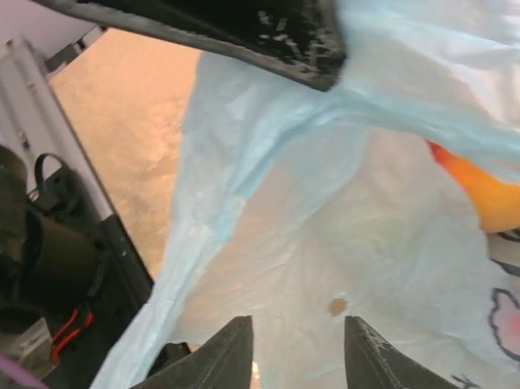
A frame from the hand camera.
Does reaching the plastic bag near [328, 260] mean moving the hand left or right? Reply in plain English.
Answer:
Looks like right.
Depth reading at the plastic bag near [328, 260] in centimeters? Reply in plain English.
Answer:
Its depth is about 27.5 centimetres.
